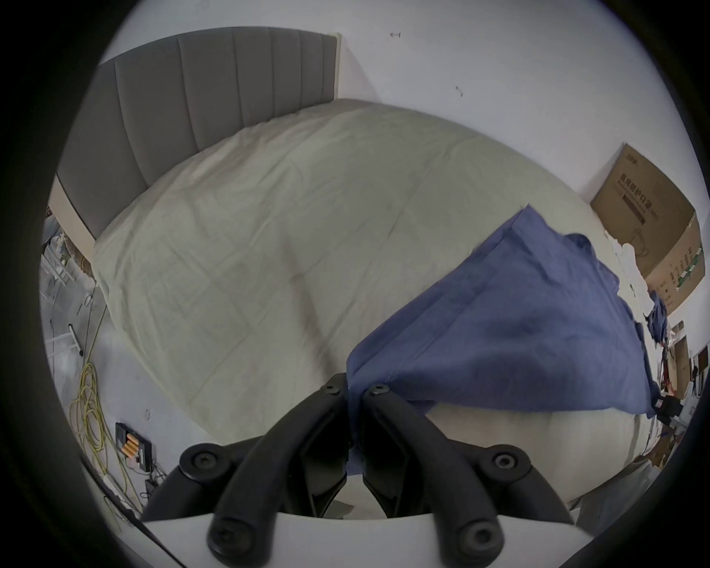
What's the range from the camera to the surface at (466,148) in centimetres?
45.5 centimeters

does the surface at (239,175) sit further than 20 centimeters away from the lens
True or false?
True

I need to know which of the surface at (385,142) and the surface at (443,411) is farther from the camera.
The surface at (385,142)

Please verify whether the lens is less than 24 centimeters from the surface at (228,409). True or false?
True

